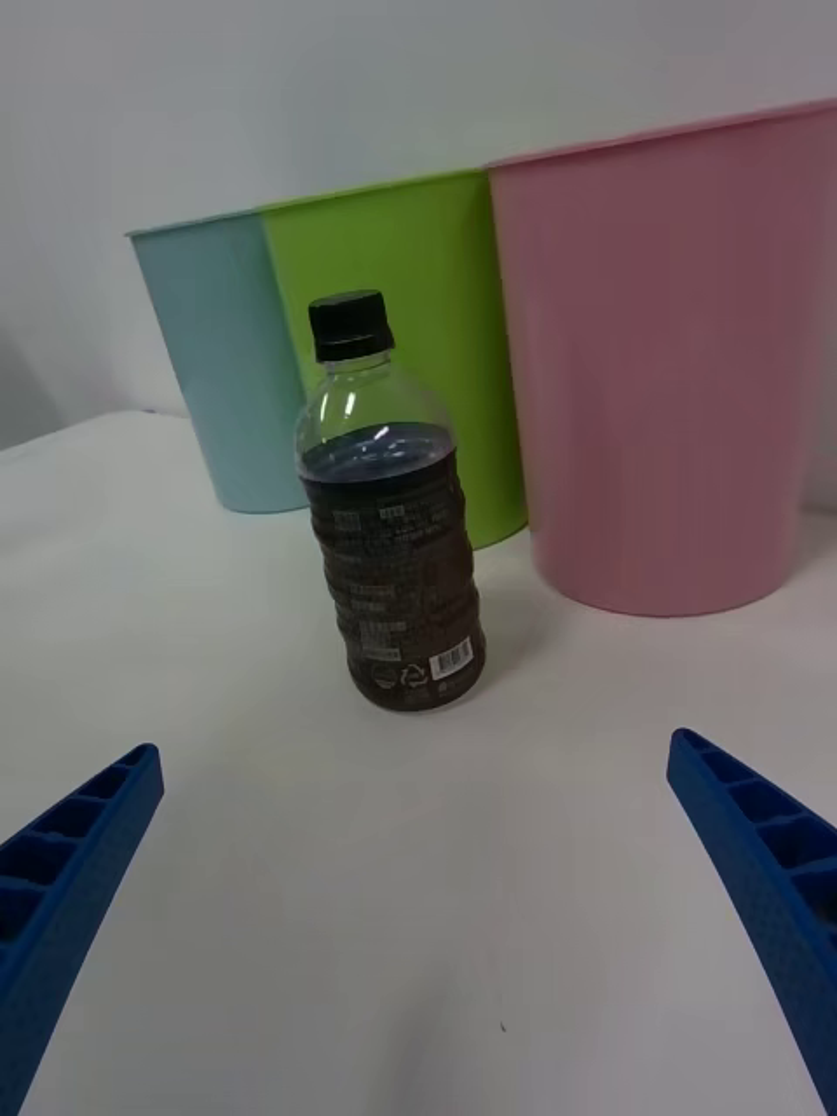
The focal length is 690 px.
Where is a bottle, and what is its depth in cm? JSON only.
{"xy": [379, 471], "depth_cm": 26.2}
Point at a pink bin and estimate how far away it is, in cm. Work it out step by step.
Position in the image: (666, 346)
Edge pixels: (662, 135), (716, 609)
Size in the image = √((716 - 662)² + (609 - 135)²) = 477 px
Real size ≈ 21.6 cm
Depth = focal length × real size / size in the image = 690 × 21.6 / 477 = 31.2 cm
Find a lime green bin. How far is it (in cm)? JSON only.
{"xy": [436, 269], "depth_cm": 36.0}
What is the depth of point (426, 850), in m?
0.255
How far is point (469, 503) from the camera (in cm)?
43.2
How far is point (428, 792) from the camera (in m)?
0.279
